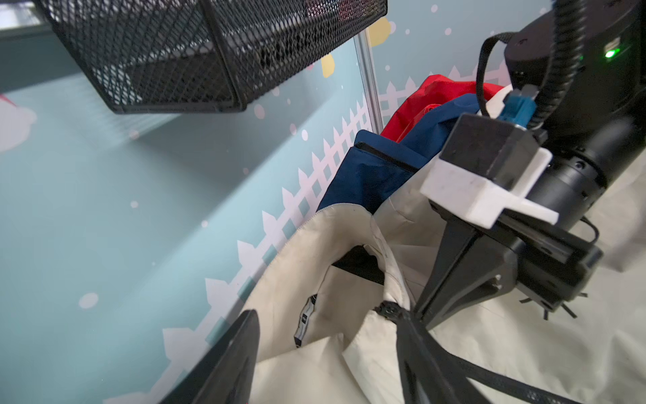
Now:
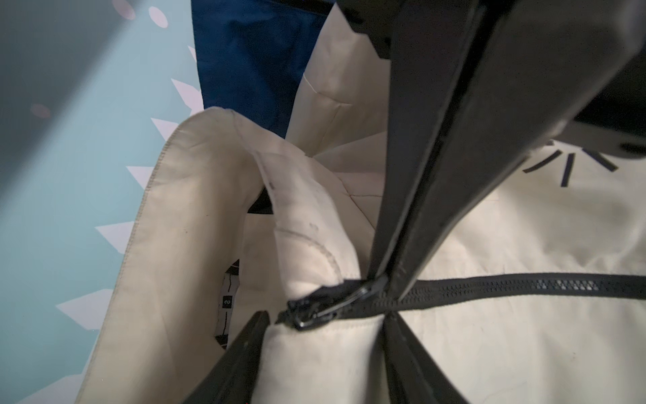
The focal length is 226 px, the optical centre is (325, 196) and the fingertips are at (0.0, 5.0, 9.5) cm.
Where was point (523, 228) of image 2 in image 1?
[522, 345]
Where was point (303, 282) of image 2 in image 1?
[391, 296]
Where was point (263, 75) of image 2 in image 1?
[363, 188]
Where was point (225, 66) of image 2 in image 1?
[348, 180]
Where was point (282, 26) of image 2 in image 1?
[385, 170]
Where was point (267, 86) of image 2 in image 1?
[361, 194]
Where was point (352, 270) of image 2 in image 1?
[407, 305]
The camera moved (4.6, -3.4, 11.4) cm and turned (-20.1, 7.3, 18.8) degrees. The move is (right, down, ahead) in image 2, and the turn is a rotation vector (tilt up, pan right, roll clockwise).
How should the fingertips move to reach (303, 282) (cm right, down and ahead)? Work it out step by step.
In image 1: (391, 296)
Lens distortion: small
Without the rotation = (391, 296) rotated by (20.1, -7.3, -18.8) degrees = (371, 192)
Parallax in y = 192 − 282 = -90 px
Pixels from centre = 192 − 196 = -4 px
Depth = (focal length × move down − pixels from centre × move ahead) / parallax = (226 × (-3.4) − (-4) × 11.4) / (-90) = (-768.4 − (-45.6)) / (-90) = -722.8 / (-90) = 8.0 cm
Right of the camera ≈ -0.8 cm
Down from the camera ≈ 2.8 cm
Offset = (right, down, depth) − fingertips = (-0.8, 2.8, 8.0) − (0.0, 5.0, 9.5) = (-0.8, -2.2, -1.5) cm
Between the fingers? no
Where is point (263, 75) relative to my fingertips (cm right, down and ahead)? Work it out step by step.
In image 1: (363, 188)
Lens distortion: small
Without the rotation = (363, 188) rotated by (20.1, -7.3, -18.8) degrees = (317, 98)
Parallax in x = 317 − 263 = 54 px
Pixels from centre = 317 − 325 = -8 px
Depth = (focal length × move right − pixels from centre × move ahead) / parallax = (226 × 4.6 − (-8) × 11.4) / 54 = (1039.6 − (-91.2)) / 54 = 1130.8 / 54 = 20.9 cm
Right of the camera ≈ -5.8 cm
Down from the camera ≈ -10.5 cm
Offset = (right, down, depth) − fingertips = (-5.8, -10.5, 20.9) − (0.0, 5.0, 9.5) = (-5.8, -15.5, 11.4) cm
Between the fingers? no
